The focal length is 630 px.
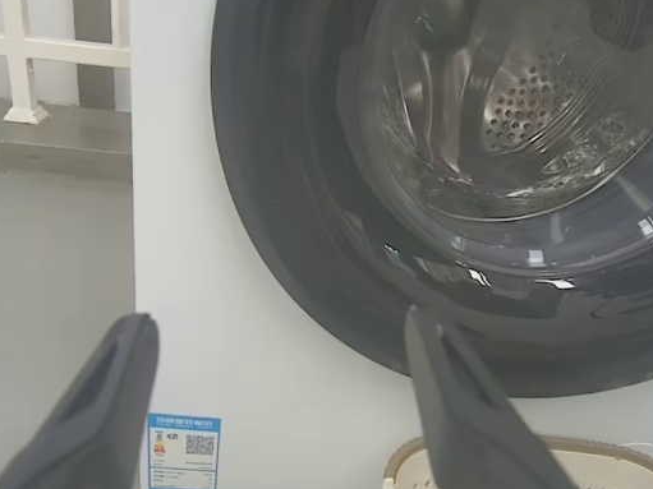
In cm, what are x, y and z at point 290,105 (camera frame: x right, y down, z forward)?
(-2.3, -9.0, 41.1)

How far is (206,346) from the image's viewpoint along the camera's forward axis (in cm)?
52.3

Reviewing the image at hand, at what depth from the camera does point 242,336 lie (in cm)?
52.0

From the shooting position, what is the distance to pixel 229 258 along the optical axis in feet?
1.587

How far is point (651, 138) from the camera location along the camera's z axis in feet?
1.658

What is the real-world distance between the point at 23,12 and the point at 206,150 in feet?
3.337

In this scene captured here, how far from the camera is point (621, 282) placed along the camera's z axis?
49.8 centimetres

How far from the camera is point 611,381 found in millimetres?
512

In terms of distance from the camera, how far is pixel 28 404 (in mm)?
723

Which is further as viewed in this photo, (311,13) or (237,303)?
(237,303)

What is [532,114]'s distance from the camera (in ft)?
1.623

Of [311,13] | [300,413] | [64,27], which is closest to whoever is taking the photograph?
[311,13]

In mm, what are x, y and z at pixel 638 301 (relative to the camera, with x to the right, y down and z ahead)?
(243, 45, 493)

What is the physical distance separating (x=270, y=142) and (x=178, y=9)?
101mm

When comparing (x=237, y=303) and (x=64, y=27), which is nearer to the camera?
(x=237, y=303)

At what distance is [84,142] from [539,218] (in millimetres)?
989

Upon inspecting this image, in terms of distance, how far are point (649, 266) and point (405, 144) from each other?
214mm

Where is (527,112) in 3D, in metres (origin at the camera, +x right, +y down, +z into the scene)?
(0.156, -0.102, 0.494)

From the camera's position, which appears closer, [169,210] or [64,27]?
[169,210]

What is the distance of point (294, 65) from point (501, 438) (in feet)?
1.161

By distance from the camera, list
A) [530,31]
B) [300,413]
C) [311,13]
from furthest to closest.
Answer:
[300,413], [530,31], [311,13]

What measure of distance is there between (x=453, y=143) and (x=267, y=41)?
18.1 cm

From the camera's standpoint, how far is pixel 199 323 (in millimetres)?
510
